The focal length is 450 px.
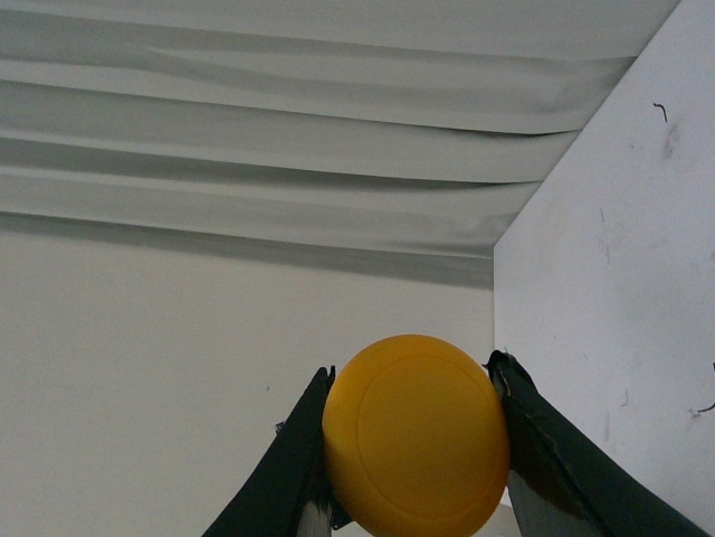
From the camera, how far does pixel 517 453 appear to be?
82 millimetres

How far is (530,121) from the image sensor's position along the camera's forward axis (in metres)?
0.557

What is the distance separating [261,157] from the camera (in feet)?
1.982

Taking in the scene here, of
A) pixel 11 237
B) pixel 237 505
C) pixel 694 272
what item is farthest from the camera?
pixel 11 237

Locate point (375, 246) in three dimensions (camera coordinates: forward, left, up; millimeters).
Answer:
(866, -33, 53)

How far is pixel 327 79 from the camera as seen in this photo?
0.485m

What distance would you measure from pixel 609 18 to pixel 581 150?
18.4 centimetres

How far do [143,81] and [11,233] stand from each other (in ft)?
1.917

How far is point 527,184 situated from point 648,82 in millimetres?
246

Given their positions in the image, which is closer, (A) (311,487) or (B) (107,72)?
(A) (311,487)

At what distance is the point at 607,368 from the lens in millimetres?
479

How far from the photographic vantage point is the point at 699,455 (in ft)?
1.130

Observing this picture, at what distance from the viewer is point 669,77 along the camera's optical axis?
41.7cm

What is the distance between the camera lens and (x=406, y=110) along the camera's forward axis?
20.73 inches

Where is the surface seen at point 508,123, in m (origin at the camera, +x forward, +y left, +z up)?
(0.556, -0.188, 0.189)

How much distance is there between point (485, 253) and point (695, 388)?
55.7cm

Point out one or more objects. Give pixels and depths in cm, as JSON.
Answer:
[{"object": "round yellow cap", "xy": [416, 434], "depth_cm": 7.9}]

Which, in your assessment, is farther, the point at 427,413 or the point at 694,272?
the point at 694,272
